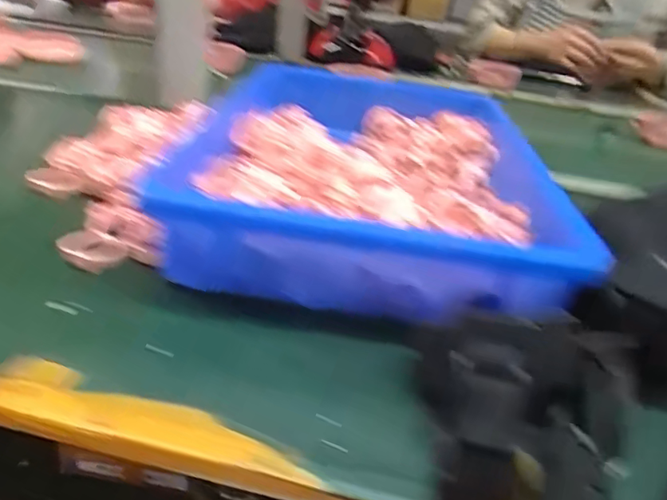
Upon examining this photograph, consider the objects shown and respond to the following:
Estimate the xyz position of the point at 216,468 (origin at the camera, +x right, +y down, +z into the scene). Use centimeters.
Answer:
(-4.7, 8.8, 21.0)

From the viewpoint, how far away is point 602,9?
124.1cm

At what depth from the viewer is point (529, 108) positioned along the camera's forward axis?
3.153ft

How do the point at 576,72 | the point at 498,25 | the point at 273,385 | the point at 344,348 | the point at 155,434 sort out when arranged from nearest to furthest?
the point at 155,434, the point at 273,385, the point at 344,348, the point at 576,72, the point at 498,25

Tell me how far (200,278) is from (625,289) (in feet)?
0.732

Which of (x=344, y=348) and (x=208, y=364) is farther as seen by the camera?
(x=344, y=348)

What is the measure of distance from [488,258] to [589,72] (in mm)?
1056

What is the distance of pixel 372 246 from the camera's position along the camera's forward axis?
27.0 cm

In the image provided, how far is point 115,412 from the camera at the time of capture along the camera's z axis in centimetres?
22.2

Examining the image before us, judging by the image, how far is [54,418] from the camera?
21.9 centimetres

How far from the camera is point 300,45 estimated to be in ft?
4.319

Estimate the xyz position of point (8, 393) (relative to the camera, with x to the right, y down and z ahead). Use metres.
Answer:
(-0.137, 0.061, 0.224)

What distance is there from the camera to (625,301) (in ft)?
0.853

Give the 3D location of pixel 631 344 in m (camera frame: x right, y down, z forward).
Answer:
(0.141, 0.045, 0.249)

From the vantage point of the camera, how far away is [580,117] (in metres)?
0.906

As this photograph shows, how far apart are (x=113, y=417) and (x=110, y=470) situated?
0.911 meters

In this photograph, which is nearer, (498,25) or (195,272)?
(195,272)

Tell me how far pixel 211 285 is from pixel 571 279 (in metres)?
0.193

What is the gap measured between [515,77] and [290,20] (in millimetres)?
558

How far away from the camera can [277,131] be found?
16.95 inches

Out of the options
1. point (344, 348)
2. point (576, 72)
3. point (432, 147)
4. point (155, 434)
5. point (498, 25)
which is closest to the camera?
point (155, 434)

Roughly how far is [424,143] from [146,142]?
0.248 metres

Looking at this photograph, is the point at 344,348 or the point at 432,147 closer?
the point at 344,348
